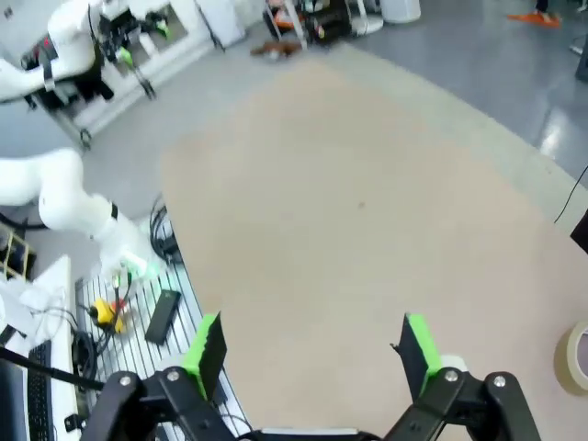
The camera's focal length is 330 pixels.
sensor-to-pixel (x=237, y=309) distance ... 56.7 cm
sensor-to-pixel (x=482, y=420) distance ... 8.1 cm
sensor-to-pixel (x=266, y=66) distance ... 272.1 cm
